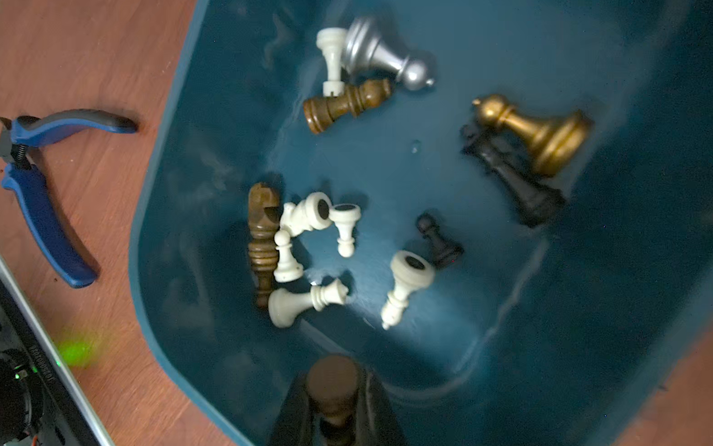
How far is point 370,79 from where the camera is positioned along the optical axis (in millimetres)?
143

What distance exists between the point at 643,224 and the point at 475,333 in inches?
2.93

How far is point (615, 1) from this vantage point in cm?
12.0

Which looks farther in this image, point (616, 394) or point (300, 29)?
point (300, 29)

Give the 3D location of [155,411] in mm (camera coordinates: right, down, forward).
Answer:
(-144, 125, 213)

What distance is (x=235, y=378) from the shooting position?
13.1 cm

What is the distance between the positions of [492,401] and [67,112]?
0.300 m

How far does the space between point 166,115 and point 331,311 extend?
0.370ft

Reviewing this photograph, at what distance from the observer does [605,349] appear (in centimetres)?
9.0

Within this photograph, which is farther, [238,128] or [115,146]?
[115,146]

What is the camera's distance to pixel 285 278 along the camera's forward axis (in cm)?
16.0

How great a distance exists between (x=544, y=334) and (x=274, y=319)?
121 millimetres

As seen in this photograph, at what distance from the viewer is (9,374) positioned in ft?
0.758

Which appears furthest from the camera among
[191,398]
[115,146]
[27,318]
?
[27,318]

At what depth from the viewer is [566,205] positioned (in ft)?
0.428

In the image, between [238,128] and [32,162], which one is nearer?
[238,128]

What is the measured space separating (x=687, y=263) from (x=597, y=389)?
37 mm

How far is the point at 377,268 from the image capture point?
6.02 inches

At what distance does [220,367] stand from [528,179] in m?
0.149

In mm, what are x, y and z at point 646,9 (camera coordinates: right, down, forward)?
(107, -73, 118)

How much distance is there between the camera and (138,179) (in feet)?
0.649

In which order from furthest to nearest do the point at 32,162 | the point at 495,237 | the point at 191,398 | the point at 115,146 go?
the point at 32,162, the point at 115,146, the point at 495,237, the point at 191,398

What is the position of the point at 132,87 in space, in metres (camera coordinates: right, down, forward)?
(-0.151, -0.084, 0.194)
